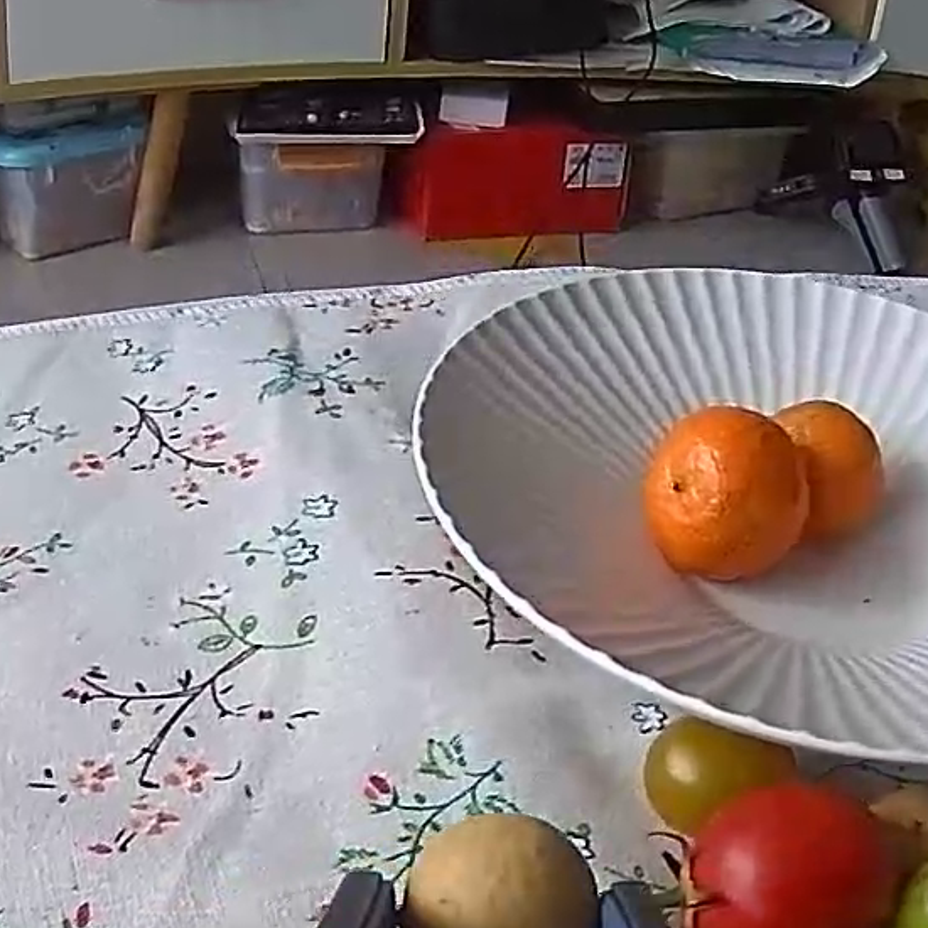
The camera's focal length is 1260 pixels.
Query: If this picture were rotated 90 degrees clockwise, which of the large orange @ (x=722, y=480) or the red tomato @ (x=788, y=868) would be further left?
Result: the red tomato
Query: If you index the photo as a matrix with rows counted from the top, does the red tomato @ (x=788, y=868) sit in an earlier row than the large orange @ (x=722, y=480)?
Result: no
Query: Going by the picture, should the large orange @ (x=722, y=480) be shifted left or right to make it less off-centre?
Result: left
